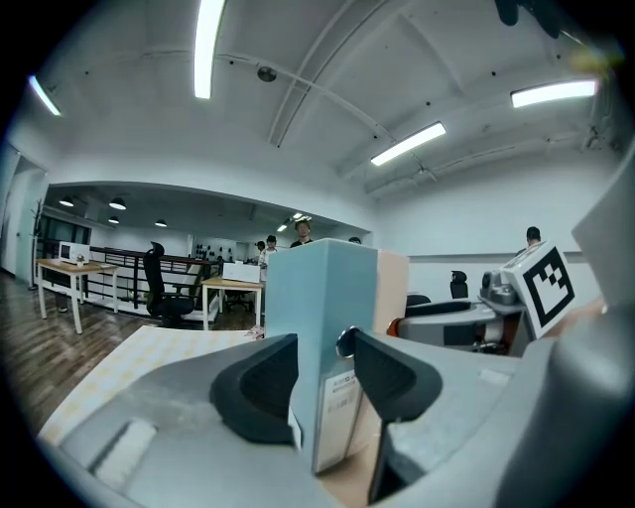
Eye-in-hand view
**As seen in the photo, which lies farther from the camera: pixel 274,227 or pixel 422,268? Use a full sentence.**
From the camera's viewpoint, the farther of pixel 274,227 and pixel 422,268 is pixel 274,227.

**What's the camera's distance to pixel 389,200, in m? Use a full sentence.**
From the viewpoint of this photo, pixel 389,200 is 3.32 metres away.

**Where along the depth axis is pixel 344,223, counting from the camera, in m? Use a full sentence.**
Along the camera's viewing axis, pixel 344,223 is 3.22 metres out.

**Find the depth of pixel 336,206. In m, please. Use a full sentence.**
The z-distance from the camera to pixel 336,206 is 3.11 metres.

**What depth would a depth sensor at the camera report for pixel 389,164, in m? Use a full sentence.**
Looking through the camera, pixel 389,164 is about 2.64 metres away.

